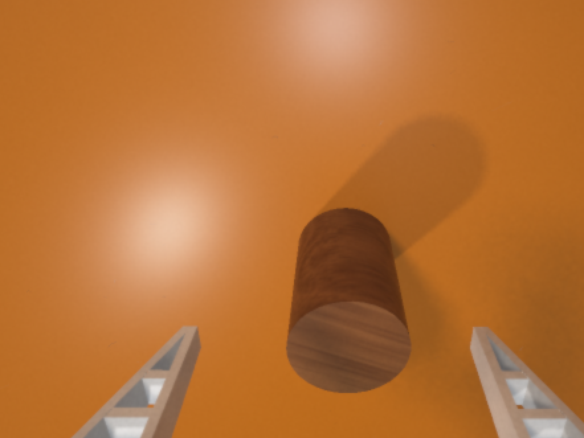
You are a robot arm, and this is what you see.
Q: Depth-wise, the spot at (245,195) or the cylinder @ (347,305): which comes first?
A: cylinder @ (347,305)
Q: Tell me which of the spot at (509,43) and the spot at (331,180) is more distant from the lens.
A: spot at (331,180)
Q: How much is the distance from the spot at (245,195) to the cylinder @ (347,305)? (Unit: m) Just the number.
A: 0.085
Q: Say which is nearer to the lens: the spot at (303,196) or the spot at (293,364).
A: spot at (293,364)
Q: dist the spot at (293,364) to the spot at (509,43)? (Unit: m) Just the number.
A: 0.158
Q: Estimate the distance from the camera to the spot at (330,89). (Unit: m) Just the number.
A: 0.198
